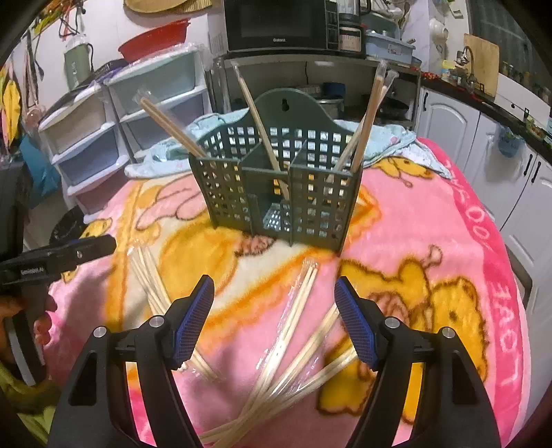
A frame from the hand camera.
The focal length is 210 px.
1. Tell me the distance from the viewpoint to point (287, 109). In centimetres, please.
Maybe 20.9 centimetres.
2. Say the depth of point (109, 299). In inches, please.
About 8.1 inches from the camera.
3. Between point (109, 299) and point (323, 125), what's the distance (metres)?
Roughly 0.343 metres.
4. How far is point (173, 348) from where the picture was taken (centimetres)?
6.2 centimetres from the camera.
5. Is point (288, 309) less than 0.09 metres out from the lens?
nope
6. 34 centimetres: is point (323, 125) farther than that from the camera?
nope
